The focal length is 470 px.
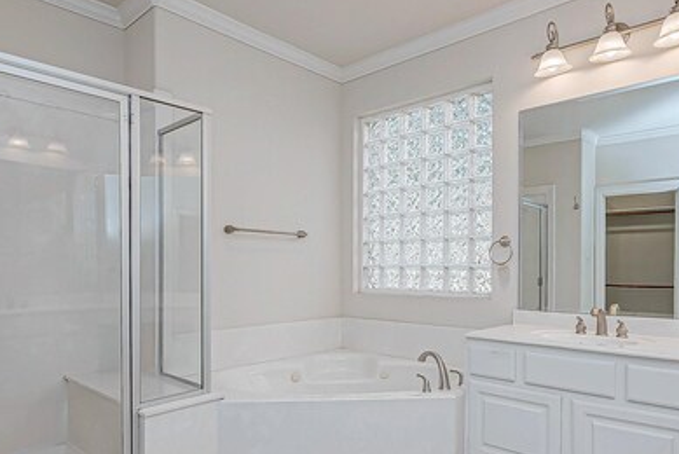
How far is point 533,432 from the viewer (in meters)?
1.99

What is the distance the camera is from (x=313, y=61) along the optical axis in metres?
3.65

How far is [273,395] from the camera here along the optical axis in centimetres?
273

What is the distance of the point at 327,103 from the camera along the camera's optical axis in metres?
3.79

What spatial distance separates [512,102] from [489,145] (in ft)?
0.98

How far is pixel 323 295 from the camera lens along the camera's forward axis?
364 cm

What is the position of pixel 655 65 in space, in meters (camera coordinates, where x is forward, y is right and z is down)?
(2.15, 1.55, -0.79)

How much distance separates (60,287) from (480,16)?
8.72 ft

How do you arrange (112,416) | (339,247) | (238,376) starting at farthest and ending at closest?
(339,247) → (238,376) → (112,416)

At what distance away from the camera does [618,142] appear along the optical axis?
227 centimetres

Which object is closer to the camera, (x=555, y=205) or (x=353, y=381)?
(x=555, y=205)

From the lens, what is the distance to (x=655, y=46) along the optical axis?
2125mm

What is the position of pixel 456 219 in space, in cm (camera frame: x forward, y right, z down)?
(308, 80, -5)

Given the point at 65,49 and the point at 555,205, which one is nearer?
the point at 555,205

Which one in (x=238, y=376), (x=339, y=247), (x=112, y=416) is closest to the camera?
(x=112, y=416)

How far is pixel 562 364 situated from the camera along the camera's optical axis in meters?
1.91

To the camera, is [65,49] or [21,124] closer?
[21,124]

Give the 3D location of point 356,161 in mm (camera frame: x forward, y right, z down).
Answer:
(3740, 169, -493)

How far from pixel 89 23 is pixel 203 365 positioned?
6.93 ft

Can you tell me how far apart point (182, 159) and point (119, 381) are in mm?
1111

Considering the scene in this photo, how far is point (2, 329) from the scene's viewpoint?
225 centimetres

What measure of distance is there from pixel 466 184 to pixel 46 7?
255 centimetres

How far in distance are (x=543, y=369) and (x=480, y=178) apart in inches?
53.0
